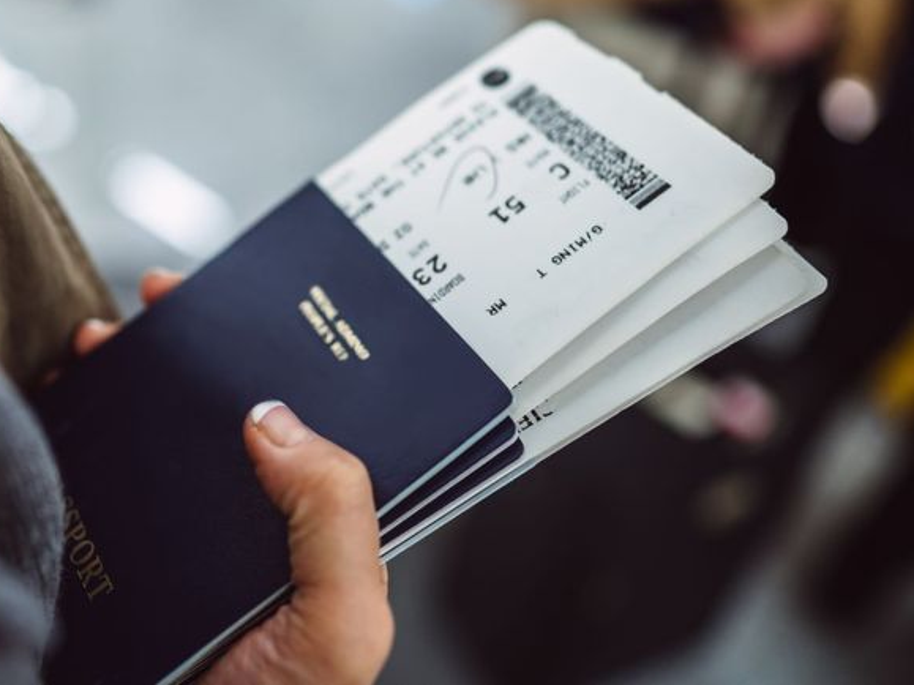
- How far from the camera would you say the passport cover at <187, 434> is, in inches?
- 11.4 inches
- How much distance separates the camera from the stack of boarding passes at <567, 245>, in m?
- 0.272 meters
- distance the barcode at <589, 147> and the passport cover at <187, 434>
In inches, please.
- 4.0 inches
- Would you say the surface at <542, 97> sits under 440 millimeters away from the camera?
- Yep
